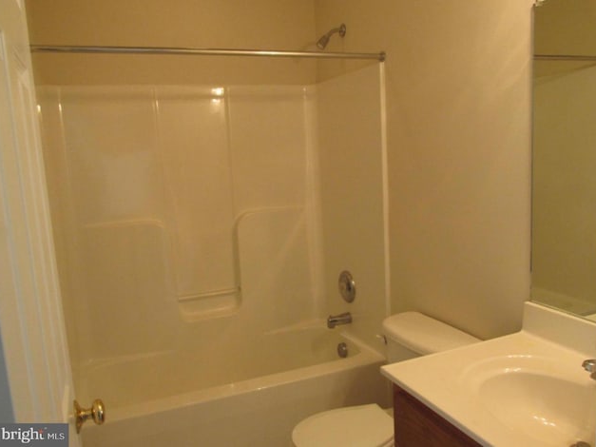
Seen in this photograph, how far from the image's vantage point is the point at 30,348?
0.57m

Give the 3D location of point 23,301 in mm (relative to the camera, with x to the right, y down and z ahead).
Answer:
(-358, 101, 558)

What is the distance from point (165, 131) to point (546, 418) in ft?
6.90

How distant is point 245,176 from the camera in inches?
98.8

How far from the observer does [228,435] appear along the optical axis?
5.75 ft

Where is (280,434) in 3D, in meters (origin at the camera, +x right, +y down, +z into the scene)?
(-0.07, 0.90, 1.83)

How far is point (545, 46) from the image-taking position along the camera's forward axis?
121 centimetres

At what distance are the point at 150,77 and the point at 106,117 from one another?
321mm

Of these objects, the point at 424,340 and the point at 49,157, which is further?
the point at 49,157

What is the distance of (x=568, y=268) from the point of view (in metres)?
1.21

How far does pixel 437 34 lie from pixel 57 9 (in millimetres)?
1850

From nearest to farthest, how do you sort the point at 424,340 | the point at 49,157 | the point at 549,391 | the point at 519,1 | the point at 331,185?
1. the point at 549,391
2. the point at 519,1
3. the point at 424,340
4. the point at 49,157
5. the point at 331,185

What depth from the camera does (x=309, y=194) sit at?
2.64 meters

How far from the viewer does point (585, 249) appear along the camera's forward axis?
1.18 metres

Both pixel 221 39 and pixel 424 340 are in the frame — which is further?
pixel 221 39

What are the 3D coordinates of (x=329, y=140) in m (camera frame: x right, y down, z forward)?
(0.18, -0.48, 2.46)

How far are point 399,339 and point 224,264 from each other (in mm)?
1257

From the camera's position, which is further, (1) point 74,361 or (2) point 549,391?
(1) point 74,361

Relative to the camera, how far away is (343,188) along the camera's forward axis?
235 cm

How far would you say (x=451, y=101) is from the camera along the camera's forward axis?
1539mm

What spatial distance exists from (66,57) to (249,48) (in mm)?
968

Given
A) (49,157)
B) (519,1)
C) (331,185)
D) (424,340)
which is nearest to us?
(519,1)

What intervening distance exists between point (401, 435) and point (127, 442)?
107cm
